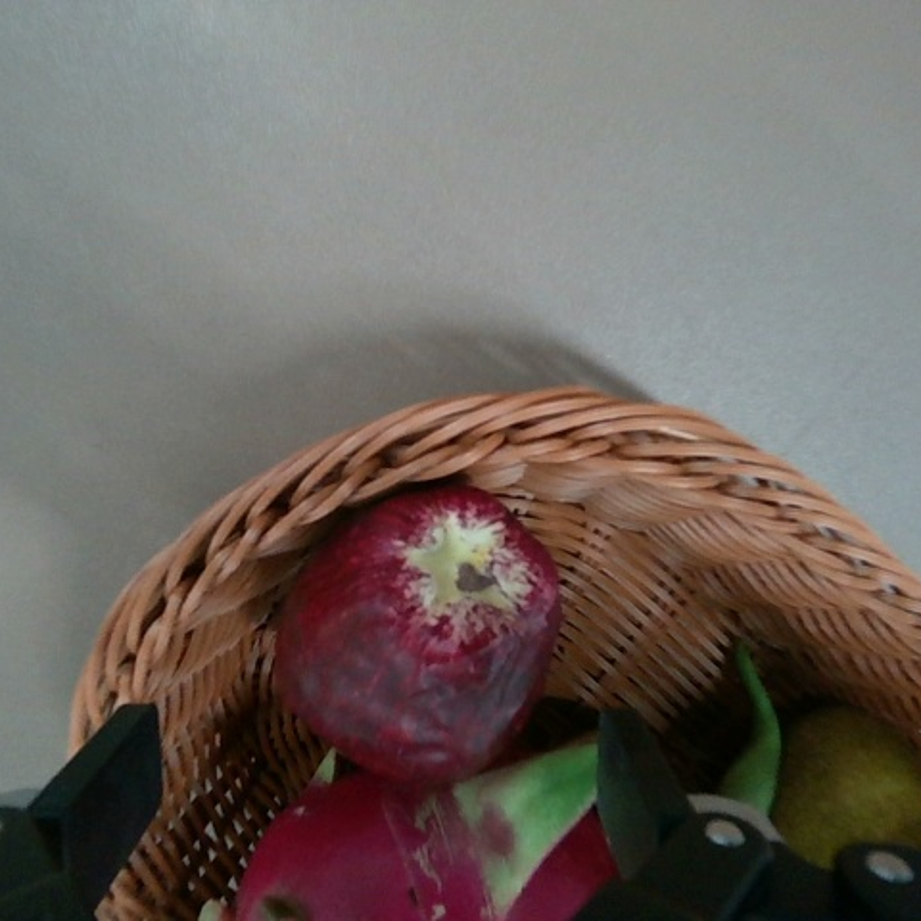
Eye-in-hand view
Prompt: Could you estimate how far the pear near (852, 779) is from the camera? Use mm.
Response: Looks like 215 mm.

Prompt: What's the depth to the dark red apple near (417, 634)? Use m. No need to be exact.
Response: I'd say 0.16 m.

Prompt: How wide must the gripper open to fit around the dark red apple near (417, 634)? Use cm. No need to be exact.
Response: Somewhere near 6 cm.

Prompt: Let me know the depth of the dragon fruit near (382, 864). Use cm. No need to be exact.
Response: About 18 cm.

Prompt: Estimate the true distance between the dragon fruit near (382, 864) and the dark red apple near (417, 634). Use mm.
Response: Just about 65 mm.

